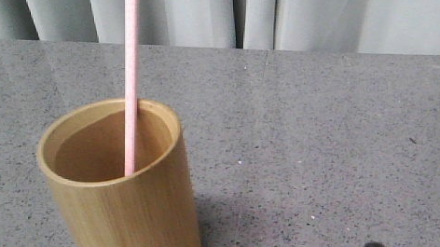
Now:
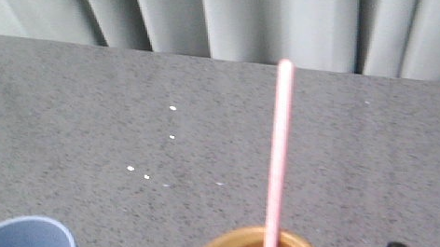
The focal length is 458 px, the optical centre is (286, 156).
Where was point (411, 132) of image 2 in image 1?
[282, 86]
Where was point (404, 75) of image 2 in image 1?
[278, 48]
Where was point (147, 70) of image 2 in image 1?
[33, 54]
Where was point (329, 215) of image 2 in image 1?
[208, 148]
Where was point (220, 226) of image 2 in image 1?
hidden
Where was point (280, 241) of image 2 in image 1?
[138, 107]
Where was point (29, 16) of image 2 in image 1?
out of view
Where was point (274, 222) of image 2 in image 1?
[129, 85]
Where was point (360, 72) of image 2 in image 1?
[240, 47]
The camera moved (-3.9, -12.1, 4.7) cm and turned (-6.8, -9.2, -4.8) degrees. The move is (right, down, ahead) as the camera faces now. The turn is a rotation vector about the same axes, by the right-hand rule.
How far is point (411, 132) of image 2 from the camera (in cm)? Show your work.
In image 1: (282, 86)
Lens distortion: small
With the camera's turn undone = (282, 86) rotated by (6.8, 9.2, 4.8) degrees = (365, 31)
Shift in y = 31 − 132 = -101 px
Pixels from centre = 31 − 156 = -125 px
Depth = (focal length × move down − pixels from centre × move ahead) / shift = (458 × (-12.1) − (-125) × 4.7) / (-101) = (-5541.8 − (-587.5)) / (-101) = -4954.3 / (-101) = 49.1 cm
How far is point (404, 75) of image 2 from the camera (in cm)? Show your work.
In image 1: (278, 48)
Lens distortion: small
With the camera's turn undone = (278, 48) rotated by (6.8, 9.2, 4.8) degrees = (365, -10)
Shift in y = -10 − 75 = -85 px
Pixels from centre = -10 − 156 = -166 px
Depth = (focal length × move down − pixels from centre × move ahead) / shift = (458 × (-12.1) − (-166) × 4.7) / (-85) = (-5541.8 − (-780.2)) / (-85) = -4761.6 / (-85) = 56.0 cm
